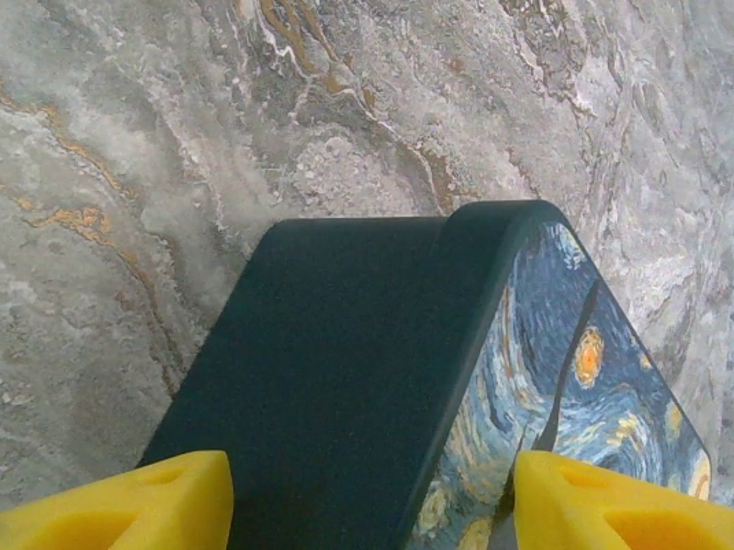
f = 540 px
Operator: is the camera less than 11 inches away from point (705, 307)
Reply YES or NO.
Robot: NO
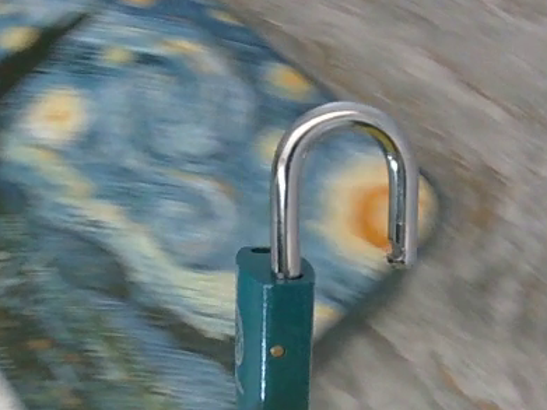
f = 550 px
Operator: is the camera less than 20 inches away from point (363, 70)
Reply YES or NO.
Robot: YES
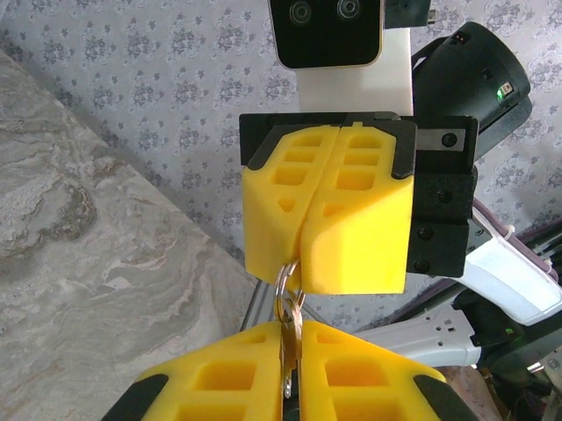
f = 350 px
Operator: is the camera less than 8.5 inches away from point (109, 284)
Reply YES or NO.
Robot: NO
